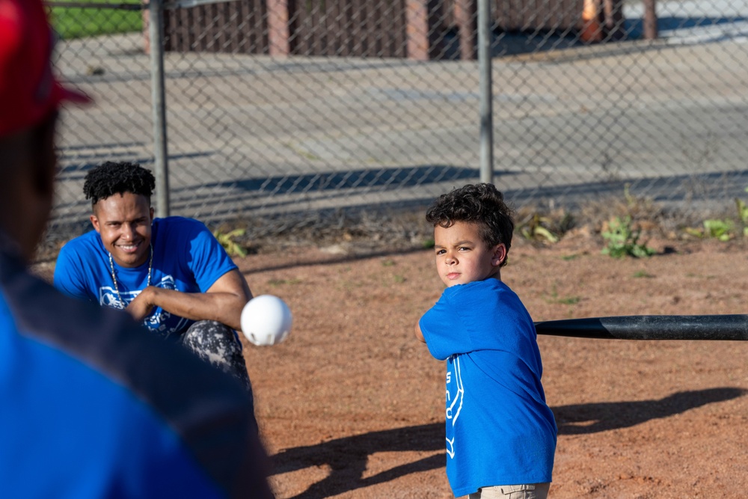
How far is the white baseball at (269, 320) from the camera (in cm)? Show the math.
Endpoints: (240, 320), (292, 320)
Physical span: about 15.3 cm
Apparent span = 292 - 240 = 52 px
Focal length: about 1800 px
Depth = focal length * physical span / apparent span = 1800 * 15.3 / 52 = 529.6 cm
